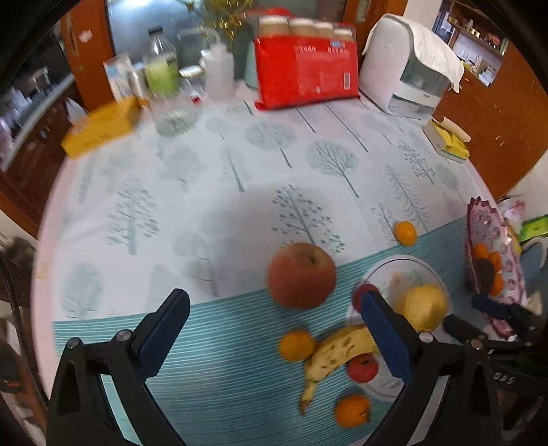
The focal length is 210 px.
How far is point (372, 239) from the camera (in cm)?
26.5
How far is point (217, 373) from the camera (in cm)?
17.7
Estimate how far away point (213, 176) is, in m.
0.285
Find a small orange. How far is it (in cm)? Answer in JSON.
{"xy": [296, 345], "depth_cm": 17.3}
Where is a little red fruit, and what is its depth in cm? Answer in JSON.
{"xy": [362, 367], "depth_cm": 16.6}
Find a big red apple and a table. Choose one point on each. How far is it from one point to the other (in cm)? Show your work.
Big red apple: at (301, 275), depth ≈ 17.6 cm
Table: at (206, 178), depth ≈ 28.2 cm
Offset across the image ≈ 16.4 cm
Depth offset = 28.2 - 17.6 = 10.6 cm
Distance = sqrt(offset across the image^2 + depth offset^2) = sqrt(16.4^2 + 10.6^2) = 19.5 cm
